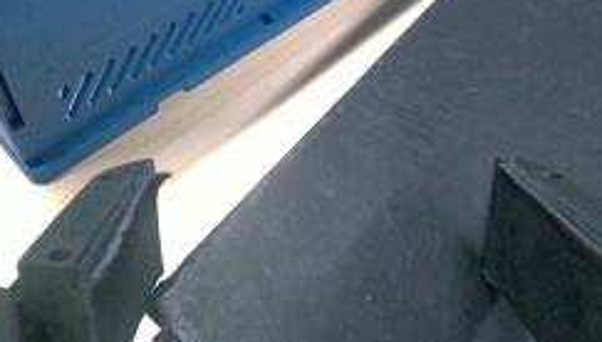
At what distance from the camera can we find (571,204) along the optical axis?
78mm

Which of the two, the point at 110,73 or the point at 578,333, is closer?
the point at 578,333

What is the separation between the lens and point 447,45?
135 millimetres

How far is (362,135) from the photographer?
0.113m

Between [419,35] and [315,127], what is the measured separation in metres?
0.042

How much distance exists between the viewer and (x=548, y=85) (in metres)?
0.132

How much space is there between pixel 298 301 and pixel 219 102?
0.083 meters

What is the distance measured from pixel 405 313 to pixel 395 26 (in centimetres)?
12.4

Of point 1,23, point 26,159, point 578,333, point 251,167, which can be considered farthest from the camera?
point 251,167

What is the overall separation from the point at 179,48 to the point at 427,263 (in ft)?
0.293

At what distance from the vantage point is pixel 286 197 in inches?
4.00

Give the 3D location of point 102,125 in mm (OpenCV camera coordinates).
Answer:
(-53, -12, 140)

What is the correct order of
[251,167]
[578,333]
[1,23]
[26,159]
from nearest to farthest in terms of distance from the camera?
[578,333] → [1,23] → [26,159] → [251,167]

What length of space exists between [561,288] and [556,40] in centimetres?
9.0

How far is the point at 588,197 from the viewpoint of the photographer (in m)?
0.082

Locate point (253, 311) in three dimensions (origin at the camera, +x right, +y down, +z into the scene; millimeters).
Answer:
(-8, 24, 91)

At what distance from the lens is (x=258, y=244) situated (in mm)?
96

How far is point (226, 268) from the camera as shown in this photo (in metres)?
0.094

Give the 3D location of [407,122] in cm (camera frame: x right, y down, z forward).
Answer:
(2.3, -1.0, 11.6)

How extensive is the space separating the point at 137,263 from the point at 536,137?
8.8 centimetres

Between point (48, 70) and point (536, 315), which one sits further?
point (48, 70)

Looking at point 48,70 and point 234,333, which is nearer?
point 234,333

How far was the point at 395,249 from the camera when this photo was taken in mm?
99
